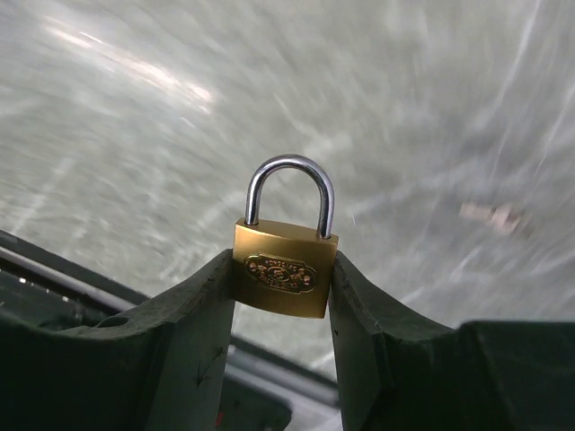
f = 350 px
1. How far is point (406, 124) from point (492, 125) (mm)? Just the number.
46
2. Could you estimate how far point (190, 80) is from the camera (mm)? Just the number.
200
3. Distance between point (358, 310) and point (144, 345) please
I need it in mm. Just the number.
47
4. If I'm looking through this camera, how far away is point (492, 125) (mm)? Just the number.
190
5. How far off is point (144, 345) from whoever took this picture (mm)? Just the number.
61
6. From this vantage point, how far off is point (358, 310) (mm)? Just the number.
84
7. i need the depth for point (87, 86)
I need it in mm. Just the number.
209
